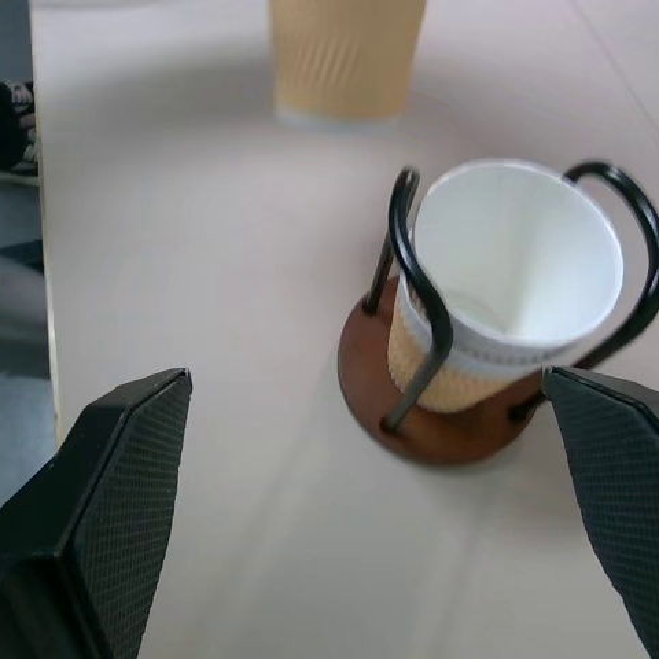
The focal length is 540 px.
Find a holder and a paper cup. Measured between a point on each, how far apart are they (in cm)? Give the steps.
Holder: at (422, 435), depth ≈ 26.0 cm
Paper cup: at (342, 51), depth ≈ 20.0 cm
Offset across the image ≈ 16.0 cm
Depth offset = 26.0 − 20.0 = 6.0 cm
Total distance = √(offset across the image² + depth offset²) = √(16.0² + 6.0²) = 17.1 cm
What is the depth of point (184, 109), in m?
0.34
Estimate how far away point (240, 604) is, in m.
0.24
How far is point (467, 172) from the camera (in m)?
0.19
